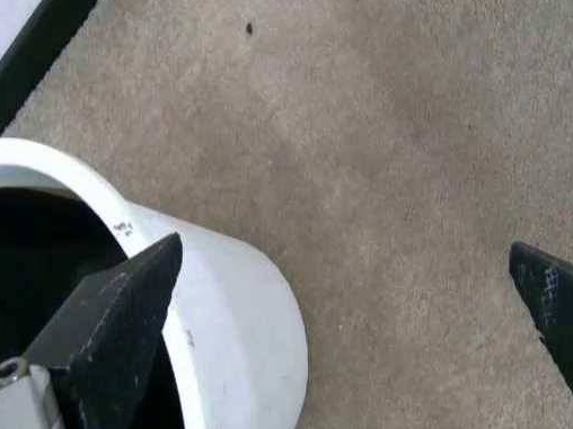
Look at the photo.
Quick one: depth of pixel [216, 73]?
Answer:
471 mm
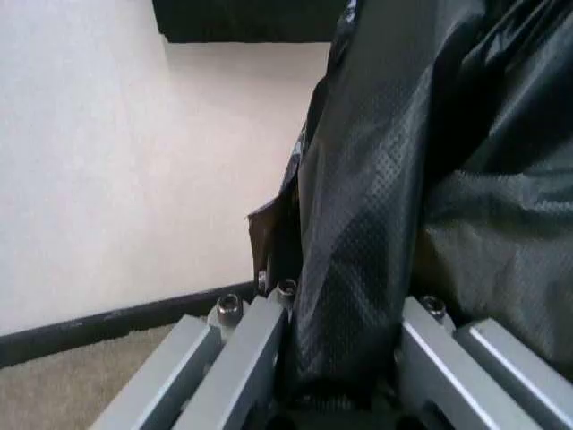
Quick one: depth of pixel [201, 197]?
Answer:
445 mm
